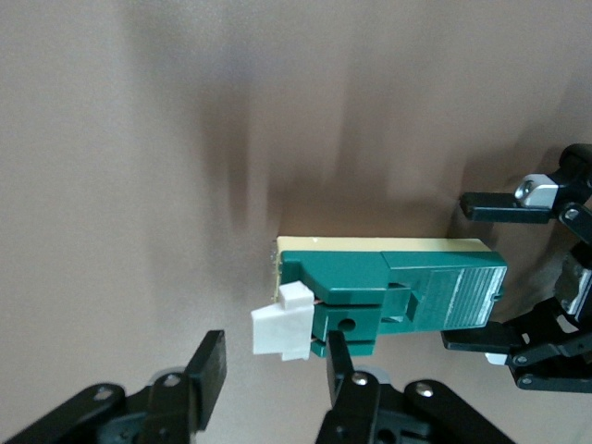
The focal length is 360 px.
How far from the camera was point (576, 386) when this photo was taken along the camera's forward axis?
20.3 centimetres

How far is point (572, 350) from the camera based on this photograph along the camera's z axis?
0.617 ft

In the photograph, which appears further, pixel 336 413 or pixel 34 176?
pixel 34 176

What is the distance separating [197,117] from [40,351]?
16.9 cm

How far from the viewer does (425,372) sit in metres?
0.254

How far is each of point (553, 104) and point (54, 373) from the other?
319 mm

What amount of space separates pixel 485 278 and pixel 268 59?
0.152 meters

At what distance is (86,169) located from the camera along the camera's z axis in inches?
6.58

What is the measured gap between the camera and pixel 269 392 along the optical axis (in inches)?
9.64

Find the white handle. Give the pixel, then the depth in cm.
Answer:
(285,319), 15.4 cm

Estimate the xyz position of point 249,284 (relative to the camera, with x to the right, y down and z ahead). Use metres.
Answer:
(-0.028, 0.035, 0.204)

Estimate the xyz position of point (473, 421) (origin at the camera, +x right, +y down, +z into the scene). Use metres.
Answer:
(0.046, 0.052, 0.093)

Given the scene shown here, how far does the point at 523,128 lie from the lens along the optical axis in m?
0.182

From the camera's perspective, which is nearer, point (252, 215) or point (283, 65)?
point (283, 65)

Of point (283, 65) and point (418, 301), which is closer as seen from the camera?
point (283, 65)

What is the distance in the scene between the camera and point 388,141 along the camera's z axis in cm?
17.7

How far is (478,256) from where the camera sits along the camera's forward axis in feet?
0.617

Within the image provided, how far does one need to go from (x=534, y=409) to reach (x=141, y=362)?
0.305 m
